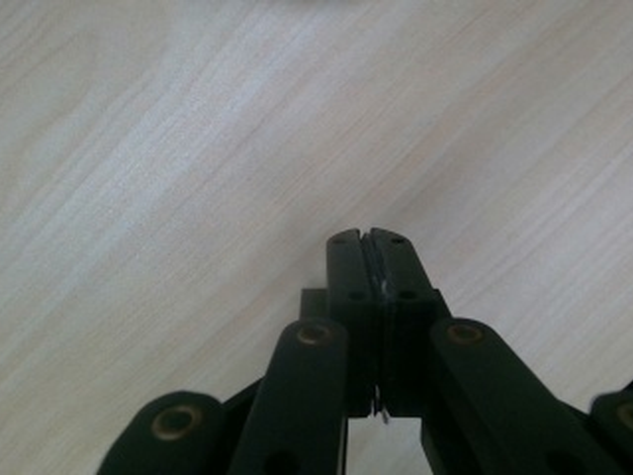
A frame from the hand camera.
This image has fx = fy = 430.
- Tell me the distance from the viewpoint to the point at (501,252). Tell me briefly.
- About 0.175 m.
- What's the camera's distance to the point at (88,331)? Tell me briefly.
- 0.166 m.
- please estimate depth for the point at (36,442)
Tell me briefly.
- The camera is 0.172 m from the point at (36,442).
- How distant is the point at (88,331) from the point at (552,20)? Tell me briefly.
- I get 0.215 m.
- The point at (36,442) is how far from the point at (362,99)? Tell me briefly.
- Roughly 0.186 m.
